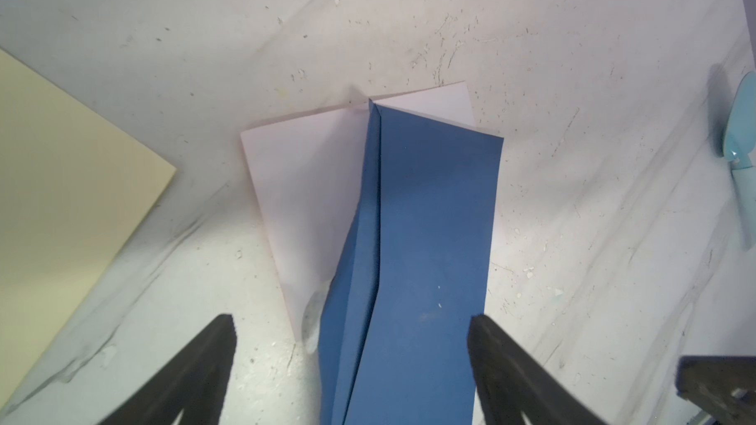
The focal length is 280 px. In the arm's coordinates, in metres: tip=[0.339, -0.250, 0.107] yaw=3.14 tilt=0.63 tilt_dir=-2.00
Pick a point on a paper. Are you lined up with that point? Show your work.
Paper: at (65, 184)
Spot straight below the gripper: (316, 271)
Error right in the image ≈ -0.129 m
Error up in the image ≈ 0.051 m
Image right, in the arm's axes = (cos(yaw), sin(yaw)) = (cos(3.14), sin(3.14)) = (-1.000, 0.002)
Image up, in the arm's axes = (-sin(yaw), cos(yaw)) = (-0.002, -1.000)
Move = error right × image right + error up × image up = -0.129 × (-1.000, 0.002) + 0.051 × (-0.002, -1.000) = (0.129, -0.051) m
Target = tip + move = (0.339, -0.250) + (0.129, -0.051) = (0.468, -0.301) m
Length of the move = √(0.129² + (-0.051)²) = 0.139 m
Lined up (within 0.02 m)? 0.139 ≥ 0.02, so no
